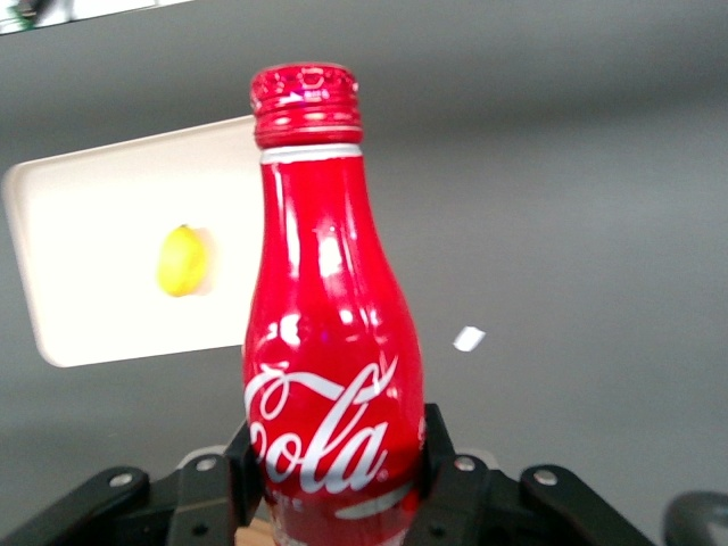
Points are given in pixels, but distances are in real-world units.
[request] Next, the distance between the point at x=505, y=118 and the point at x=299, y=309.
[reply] Approximately 0.46 metres.
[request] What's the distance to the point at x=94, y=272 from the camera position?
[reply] Approximately 0.56 metres.
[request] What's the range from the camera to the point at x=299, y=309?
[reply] It's about 0.10 metres away.
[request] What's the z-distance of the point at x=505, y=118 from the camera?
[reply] Its depth is about 0.49 metres.
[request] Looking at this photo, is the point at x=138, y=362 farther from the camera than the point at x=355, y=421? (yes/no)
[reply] yes
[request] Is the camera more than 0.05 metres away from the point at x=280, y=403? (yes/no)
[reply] yes
